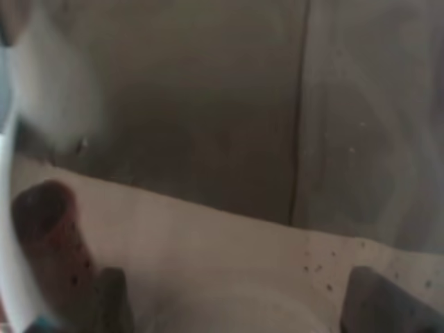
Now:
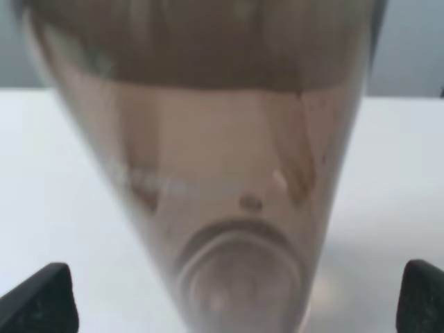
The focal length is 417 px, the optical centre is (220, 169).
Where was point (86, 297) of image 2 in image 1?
out of view
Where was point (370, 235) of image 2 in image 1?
out of view
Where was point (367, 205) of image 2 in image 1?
out of view
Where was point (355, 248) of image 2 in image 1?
out of view
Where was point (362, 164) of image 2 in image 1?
out of view
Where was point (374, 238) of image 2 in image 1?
out of view
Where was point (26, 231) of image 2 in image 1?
out of view
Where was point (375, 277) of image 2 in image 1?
out of view
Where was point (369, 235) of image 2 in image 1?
out of view
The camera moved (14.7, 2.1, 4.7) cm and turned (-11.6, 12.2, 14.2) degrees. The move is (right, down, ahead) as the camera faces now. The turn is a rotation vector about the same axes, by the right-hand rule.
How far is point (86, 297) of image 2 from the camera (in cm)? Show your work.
In image 1: out of view, so can't triangulate
Depth: about 21.1 cm
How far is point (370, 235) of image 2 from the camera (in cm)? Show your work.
In image 1: out of view, so can't triangulate
Depth: about 22.5 cm
